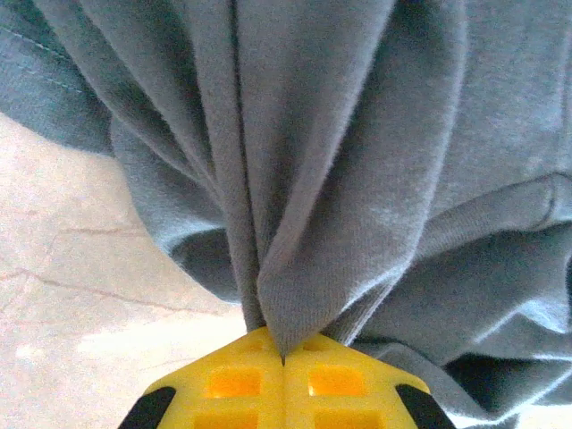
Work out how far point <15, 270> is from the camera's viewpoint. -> 0.096m
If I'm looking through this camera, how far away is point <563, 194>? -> 0.086m
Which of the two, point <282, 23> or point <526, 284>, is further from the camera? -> Point <526, 284>
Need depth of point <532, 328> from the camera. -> 0.099m
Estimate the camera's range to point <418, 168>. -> 0.068m
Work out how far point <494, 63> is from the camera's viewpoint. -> 0.080m
